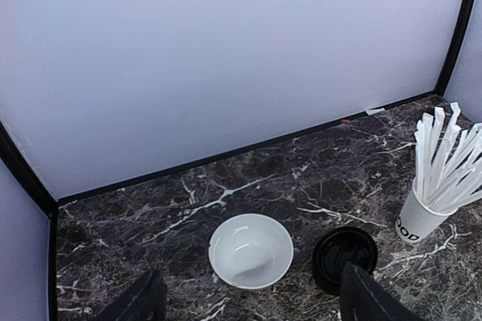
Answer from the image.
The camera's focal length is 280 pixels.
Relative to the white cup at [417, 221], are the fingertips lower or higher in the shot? In the shot, the fingertips appear lower than the white cup at [417, 221].
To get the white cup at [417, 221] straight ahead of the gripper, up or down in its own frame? You'd move down.
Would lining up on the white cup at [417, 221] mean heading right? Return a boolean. True
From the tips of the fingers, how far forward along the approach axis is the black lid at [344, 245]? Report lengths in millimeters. 201 mm more.
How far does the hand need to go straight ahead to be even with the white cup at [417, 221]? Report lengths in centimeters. 21.8 cm in the pointing direction.
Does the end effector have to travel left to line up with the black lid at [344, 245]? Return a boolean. False
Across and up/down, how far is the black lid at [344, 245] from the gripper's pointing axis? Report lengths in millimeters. Move 134 mm right and 196 mm down.
